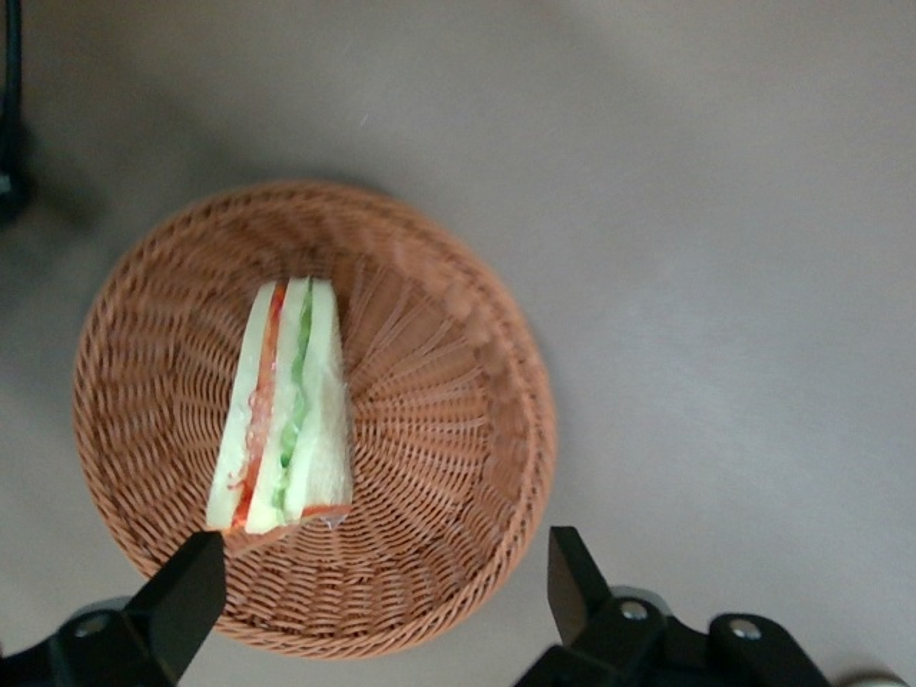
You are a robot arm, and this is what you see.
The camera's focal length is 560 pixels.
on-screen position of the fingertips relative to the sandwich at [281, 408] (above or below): below
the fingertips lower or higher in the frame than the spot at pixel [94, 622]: higher
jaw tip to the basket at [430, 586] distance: 8.6in
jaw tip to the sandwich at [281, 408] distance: 5.7in
